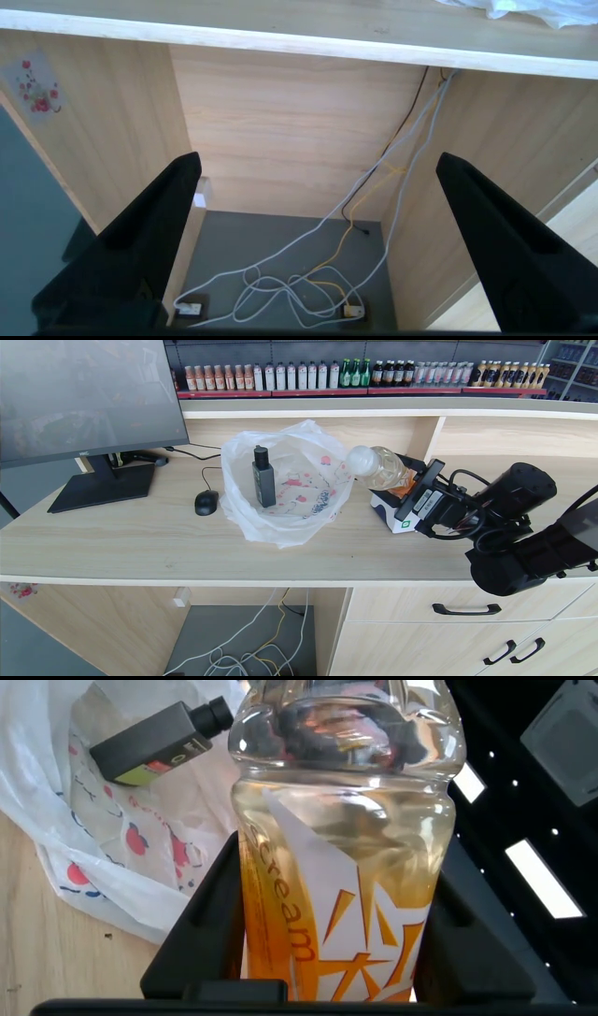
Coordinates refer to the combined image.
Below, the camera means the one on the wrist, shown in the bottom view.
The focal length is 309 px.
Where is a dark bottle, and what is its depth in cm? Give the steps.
Location: (160, 740)
Edges: (102, 775), (228, 707)
Size in the image = √((228 - 102)² + (775 - 707)²) = 143 px
Physical size ≈ 14.3 cm
Distance from the camera = focal length × physical size / size in the image = 309 × 14.3 / 143 = 30.9 cm
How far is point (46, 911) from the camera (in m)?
0.177
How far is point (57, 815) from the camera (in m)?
0.186
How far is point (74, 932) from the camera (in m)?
0.188
